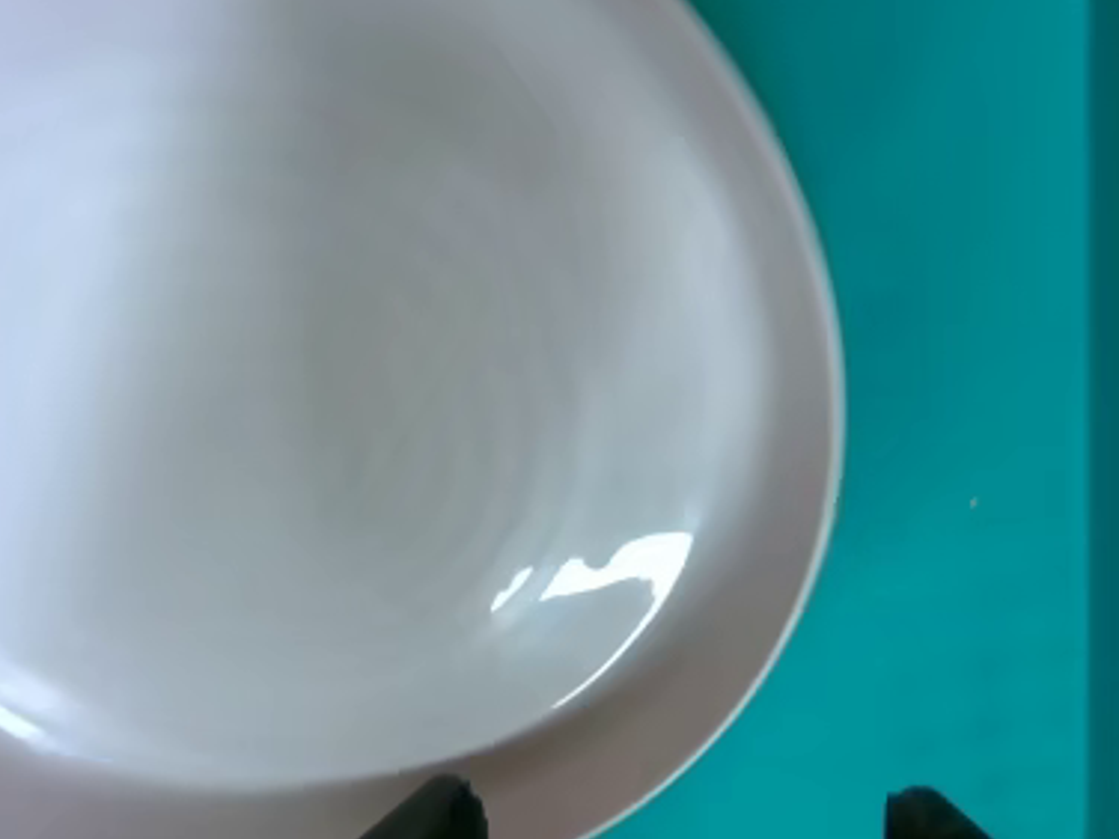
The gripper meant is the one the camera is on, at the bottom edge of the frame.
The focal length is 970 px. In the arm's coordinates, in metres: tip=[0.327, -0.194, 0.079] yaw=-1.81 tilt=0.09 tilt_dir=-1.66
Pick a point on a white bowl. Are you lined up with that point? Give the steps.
White bowl: pixel (290, 403)
Where the gripper would land: (640, 483)
Error right in the image ≈ -0.056 m
Error up in the image ≈ 0.015 m
Image right, in the arm's axes = (cos(yaw), sin(yaw)) = (cos(-1.81), sin(-1.81)) = (-0.237, -0.972)
Image up, in the arm's axes = (-sin(yaw), cos(yaw)) = (0.972, -0.237)
Move = error right * image right + error up * image up = -0.056 * (-0.237, -0.972) + 0.015 * (0.972, -0.237) = (0.028, 0.051) m
New position = tip + move = (0.327, -0.194) + (0.028, 0.051) = (0.355, -0.143) m
Length of the move = sqrt(0.028^2 + 0.051^2) = 0.058 m
Lined up (within 0.02 m)? 0.058 >= 0.02, so no
